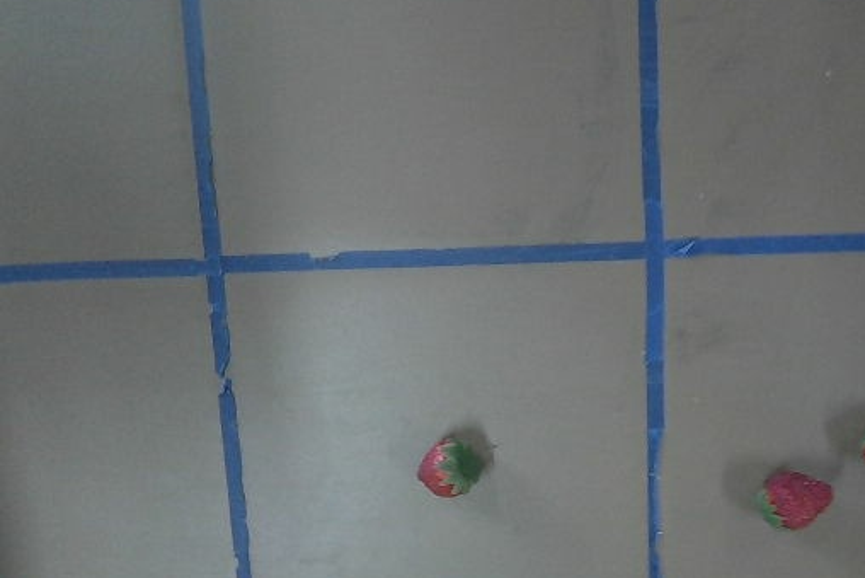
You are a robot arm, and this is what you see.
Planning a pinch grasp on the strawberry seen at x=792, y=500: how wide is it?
~31 mm
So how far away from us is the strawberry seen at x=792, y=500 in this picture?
~424 mm
